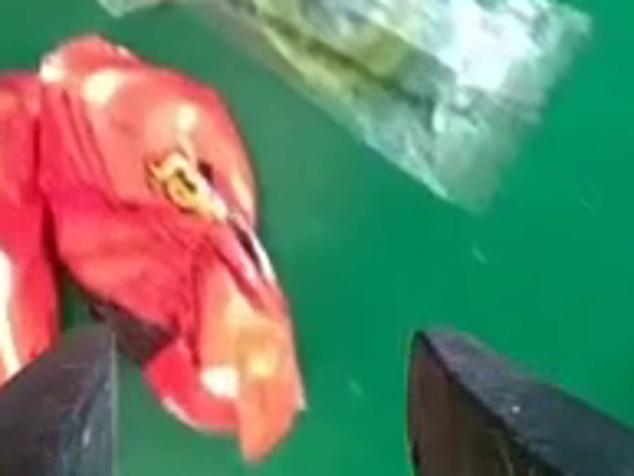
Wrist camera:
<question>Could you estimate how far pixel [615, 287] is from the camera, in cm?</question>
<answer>Pixel [615, 287] sits about 18.3 cm away.</answer>
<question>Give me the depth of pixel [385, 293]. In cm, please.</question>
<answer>Somewhere near 18.3 cm.</answer>
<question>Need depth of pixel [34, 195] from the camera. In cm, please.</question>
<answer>Around 17.5 cm.</answer>
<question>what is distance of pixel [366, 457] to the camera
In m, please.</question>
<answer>The depth is 0.184 m.</answer>
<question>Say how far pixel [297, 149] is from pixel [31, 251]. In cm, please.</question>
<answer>It's about 4.8 cm.</answer>
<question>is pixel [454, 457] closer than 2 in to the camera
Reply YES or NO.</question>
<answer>NO.</answer>
